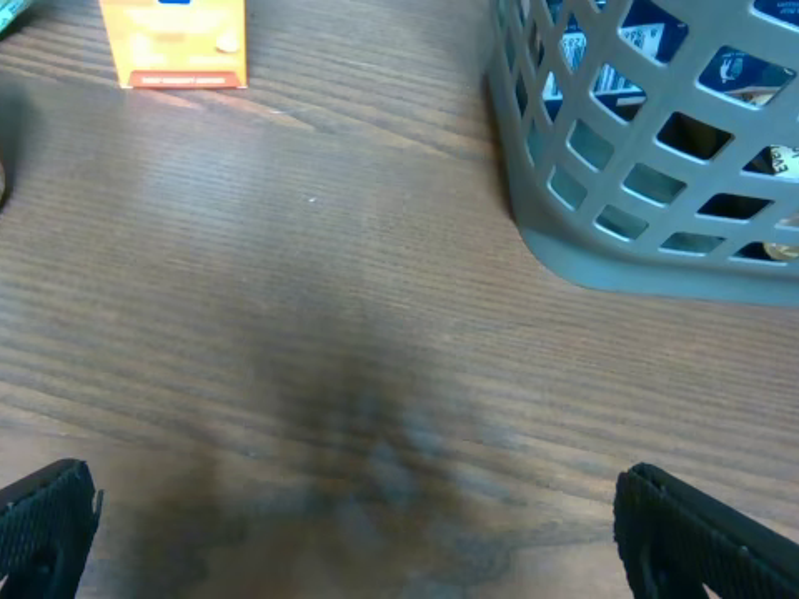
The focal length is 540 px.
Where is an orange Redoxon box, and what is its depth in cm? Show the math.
Location: (177, 39)
Endpoints: (110, 44), (245, 44)
Apparent size = 245 - 110 = 135 px
Real size ≈ 6.6 cm
Depth = focal length · real size / apparent size = 540 · 6.6 / 135 = 26.4 cm
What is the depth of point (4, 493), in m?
0.08
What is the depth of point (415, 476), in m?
0.20
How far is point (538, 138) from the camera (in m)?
0.25
